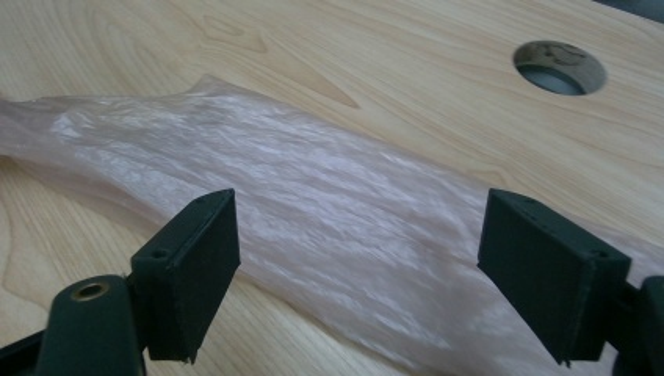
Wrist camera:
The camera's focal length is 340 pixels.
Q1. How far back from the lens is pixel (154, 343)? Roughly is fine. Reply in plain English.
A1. About 7 centimetres from the camera.

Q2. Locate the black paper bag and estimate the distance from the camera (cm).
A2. I can't see the black paper bag here.

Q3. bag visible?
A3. Yes

